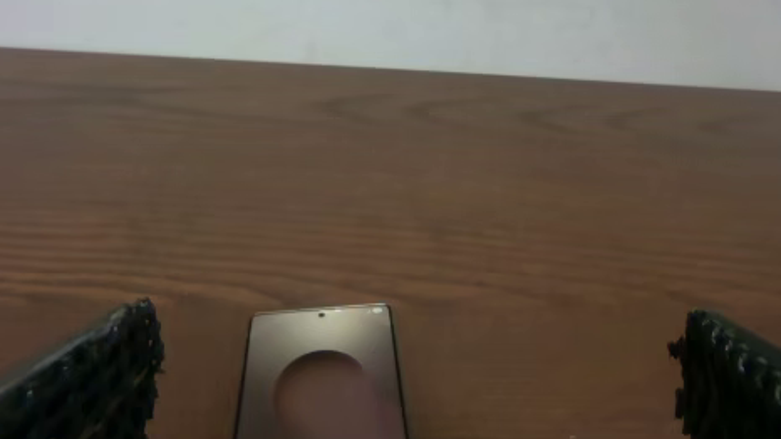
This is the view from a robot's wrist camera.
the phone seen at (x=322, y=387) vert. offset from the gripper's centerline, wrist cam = 15.3 cm down
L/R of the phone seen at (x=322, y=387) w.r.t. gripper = Left
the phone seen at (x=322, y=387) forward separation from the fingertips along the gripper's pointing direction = 11.7 cm
